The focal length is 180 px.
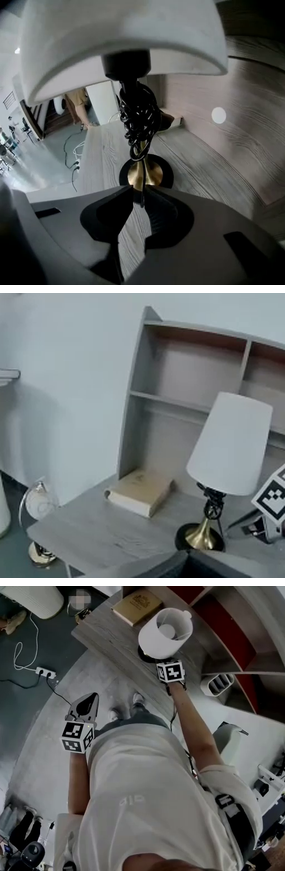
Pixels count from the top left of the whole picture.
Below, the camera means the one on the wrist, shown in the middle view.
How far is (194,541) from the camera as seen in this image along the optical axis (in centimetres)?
40.3

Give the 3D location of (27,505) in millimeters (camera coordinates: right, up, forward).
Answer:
(-483, -267, 682)

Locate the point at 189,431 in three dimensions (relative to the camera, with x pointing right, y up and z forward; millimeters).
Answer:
(170, 16, 651)

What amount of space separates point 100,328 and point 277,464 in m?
0.888

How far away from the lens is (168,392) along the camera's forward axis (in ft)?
2.190

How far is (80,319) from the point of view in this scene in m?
0.799

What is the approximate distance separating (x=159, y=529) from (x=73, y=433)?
635mm

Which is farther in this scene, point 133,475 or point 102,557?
point 133,475

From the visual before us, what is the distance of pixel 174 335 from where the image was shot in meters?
0.586

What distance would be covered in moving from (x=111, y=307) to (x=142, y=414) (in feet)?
1.590

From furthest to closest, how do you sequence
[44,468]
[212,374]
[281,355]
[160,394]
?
1. [44,468]
2. [160,394]
3. [212,374]
4. [281,355]

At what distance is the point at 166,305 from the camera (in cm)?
62.7

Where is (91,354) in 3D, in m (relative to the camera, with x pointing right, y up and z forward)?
(-0.226, 0.353, 0.793)

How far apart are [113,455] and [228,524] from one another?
55.0cm

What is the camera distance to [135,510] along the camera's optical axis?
21.05 inches

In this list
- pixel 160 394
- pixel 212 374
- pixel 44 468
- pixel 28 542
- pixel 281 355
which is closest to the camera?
pixel 281 355

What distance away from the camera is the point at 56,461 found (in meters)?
0.992

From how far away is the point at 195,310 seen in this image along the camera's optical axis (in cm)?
58.4

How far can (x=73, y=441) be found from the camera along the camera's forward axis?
909 millimetres

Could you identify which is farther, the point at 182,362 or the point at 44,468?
the point at 44,468

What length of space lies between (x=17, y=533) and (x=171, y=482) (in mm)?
925

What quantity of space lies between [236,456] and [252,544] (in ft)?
1.153

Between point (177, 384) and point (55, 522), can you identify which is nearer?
point (55, 522)
